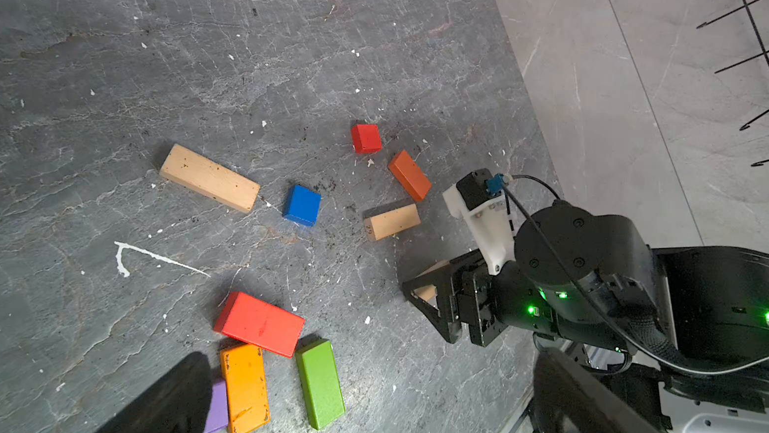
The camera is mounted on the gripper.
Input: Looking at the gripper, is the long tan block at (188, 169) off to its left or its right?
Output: left
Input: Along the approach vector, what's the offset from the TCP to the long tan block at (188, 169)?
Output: roughly 19 cm
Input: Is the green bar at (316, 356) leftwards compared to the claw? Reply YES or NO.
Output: YES
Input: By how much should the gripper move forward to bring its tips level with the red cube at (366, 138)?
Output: roughly 31 cm
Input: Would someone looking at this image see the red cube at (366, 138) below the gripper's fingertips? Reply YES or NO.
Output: NO
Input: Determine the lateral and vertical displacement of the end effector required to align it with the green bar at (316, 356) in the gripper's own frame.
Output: 5 cm left, 18 cm down
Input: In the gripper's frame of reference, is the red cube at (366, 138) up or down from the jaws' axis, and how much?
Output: 5 cm down
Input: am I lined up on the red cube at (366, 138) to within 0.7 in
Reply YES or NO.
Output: NO
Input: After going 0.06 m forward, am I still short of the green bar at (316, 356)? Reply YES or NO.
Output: YES
